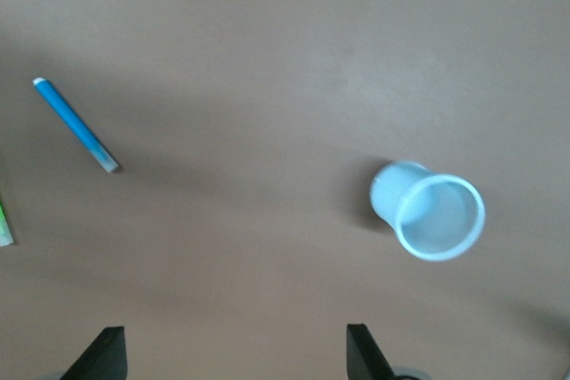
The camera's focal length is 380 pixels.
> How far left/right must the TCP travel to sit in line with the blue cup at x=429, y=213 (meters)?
right: 0.222
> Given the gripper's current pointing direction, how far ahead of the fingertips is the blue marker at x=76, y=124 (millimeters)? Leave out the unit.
294
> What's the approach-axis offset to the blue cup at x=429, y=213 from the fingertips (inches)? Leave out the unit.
11.9
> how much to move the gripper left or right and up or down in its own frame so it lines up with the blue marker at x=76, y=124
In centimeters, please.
left: 20.4, then up: 11.1
